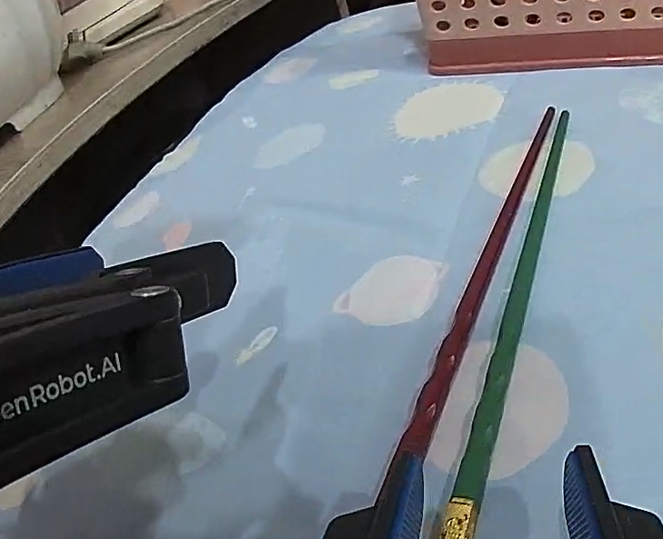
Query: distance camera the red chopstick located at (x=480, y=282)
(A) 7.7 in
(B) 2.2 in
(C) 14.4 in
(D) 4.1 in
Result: A
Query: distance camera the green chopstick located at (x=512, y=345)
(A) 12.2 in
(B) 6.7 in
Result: B
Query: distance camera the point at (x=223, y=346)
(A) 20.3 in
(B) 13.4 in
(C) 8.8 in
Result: C
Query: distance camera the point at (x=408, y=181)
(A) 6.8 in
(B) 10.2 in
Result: B
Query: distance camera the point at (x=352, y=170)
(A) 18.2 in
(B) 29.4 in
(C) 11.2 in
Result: C
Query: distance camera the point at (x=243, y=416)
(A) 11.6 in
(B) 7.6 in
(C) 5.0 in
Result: B
